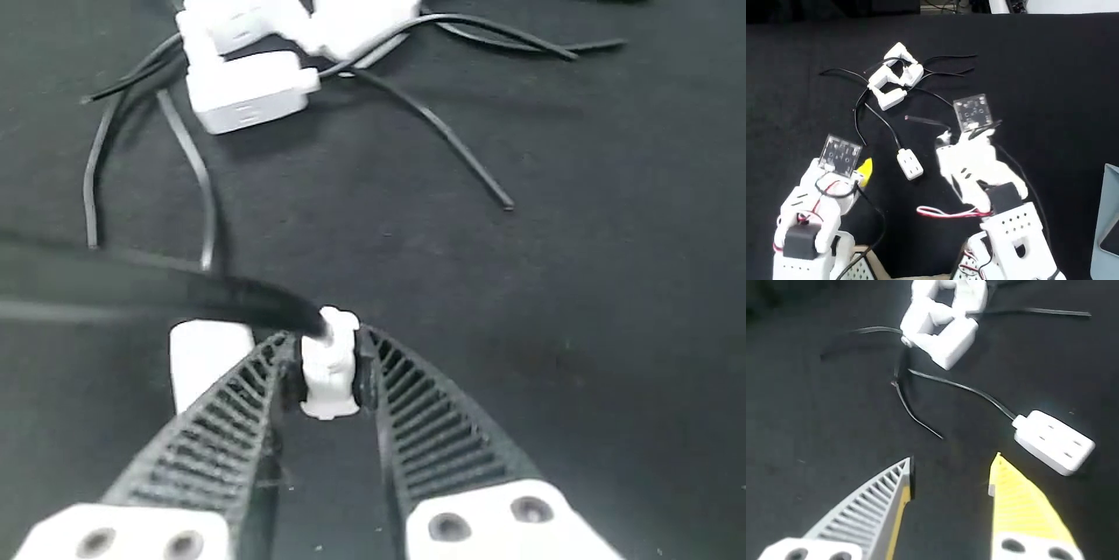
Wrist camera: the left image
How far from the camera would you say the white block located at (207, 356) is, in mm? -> 210
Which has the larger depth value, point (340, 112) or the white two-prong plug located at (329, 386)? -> point (340, 112)
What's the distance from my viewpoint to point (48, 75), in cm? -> 28.9
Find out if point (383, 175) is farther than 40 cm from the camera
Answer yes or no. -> No.
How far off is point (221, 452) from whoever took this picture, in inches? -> 3.5
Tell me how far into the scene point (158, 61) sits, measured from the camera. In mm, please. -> 284
